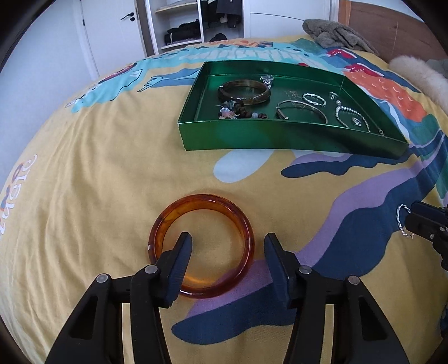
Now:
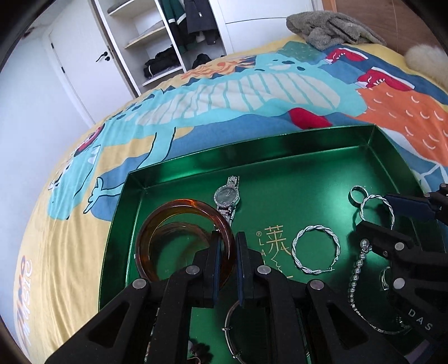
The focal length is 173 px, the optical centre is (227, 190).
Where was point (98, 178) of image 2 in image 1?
[153, 77]
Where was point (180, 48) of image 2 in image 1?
[204, 23]
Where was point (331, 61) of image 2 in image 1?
[329, 55]
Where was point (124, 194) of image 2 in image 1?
[204, 67]
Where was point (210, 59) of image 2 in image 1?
[228, 38]
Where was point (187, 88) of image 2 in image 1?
[220, 48]
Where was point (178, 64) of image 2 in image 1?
[198, 37]
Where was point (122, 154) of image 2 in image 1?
[175, 69]
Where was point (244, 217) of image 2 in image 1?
[277, 87]
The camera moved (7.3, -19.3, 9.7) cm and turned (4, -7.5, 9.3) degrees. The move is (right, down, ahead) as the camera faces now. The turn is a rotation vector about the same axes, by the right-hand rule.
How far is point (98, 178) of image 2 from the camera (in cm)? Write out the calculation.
In image 1: (153, 77)
Lens distortion: too large to triangulate
Depth: about 26.0 cm
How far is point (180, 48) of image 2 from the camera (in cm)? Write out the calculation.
In image 1: (204, 23)
Lens distortion: too large to triangulate
Depth: about 89.1 cm
